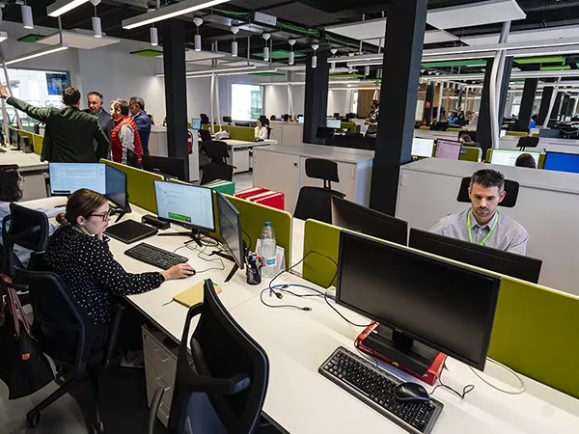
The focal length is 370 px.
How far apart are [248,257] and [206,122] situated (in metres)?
9.51

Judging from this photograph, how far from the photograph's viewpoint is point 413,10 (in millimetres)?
3282

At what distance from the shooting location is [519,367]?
1412 millimetres

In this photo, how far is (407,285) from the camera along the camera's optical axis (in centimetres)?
136

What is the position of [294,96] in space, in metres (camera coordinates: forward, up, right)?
(15.88, 5.11, 0.20)

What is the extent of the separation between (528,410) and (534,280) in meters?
0.44

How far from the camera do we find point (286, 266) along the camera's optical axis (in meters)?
2.18

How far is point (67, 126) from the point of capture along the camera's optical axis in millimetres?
3715

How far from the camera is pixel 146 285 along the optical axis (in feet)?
6.13

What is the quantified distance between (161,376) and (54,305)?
602 mm

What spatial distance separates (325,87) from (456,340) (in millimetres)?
7360

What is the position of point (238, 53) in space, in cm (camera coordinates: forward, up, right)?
(930, 410, -128)

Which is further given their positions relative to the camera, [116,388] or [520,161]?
[520,161]

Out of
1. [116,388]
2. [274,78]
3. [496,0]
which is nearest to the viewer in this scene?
[116,388]

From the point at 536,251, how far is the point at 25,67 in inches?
417

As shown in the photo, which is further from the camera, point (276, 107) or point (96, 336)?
point (276, 107)

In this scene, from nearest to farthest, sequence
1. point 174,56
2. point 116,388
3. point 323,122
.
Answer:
point 116,388 < point 174,56 < point 323,122

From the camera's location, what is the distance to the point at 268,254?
208 cm

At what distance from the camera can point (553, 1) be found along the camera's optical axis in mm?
5019

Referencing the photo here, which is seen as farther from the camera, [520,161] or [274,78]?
[274,78]

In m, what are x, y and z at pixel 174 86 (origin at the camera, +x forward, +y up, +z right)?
(5.56, 1.97, -1.75)

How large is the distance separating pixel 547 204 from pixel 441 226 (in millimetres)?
1346

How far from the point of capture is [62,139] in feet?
12.4
